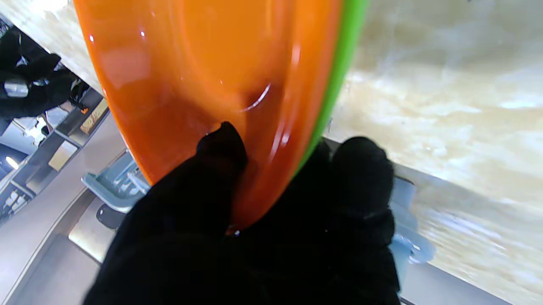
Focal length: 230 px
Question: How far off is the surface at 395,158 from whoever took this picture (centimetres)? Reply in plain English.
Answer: 22.6 centimetres from the camera.

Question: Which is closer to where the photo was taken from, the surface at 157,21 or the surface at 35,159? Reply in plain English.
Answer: The surface at 157,21 is nearer.

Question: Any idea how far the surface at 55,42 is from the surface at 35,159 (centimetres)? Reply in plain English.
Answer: 57.7 centimetres or so.

